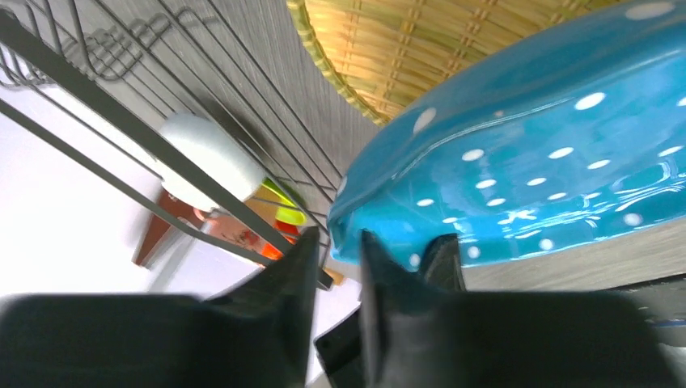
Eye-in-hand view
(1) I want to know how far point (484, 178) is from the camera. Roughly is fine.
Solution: 16cm
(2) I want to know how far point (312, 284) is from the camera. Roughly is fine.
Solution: 13cm
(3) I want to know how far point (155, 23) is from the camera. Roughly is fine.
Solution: 28cm
